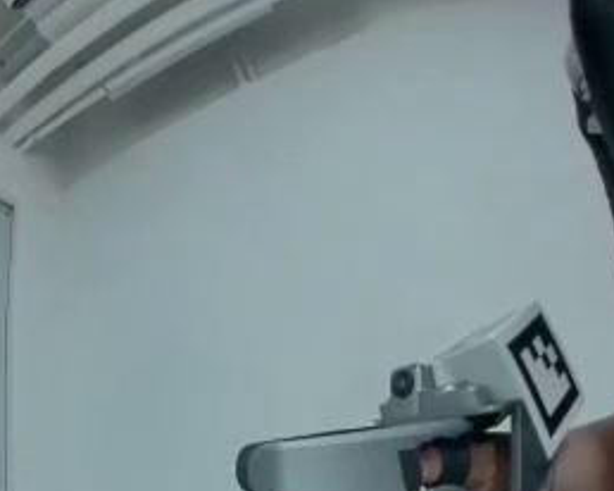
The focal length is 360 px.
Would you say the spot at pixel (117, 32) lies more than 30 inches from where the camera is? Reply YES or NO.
YES
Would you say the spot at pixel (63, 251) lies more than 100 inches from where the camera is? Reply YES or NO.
NO
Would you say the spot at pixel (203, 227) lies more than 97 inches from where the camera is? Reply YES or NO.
NO
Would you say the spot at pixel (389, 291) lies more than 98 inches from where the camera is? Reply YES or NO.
NO
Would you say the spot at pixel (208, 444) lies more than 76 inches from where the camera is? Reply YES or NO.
NO
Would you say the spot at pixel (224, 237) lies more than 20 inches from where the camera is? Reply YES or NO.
YES
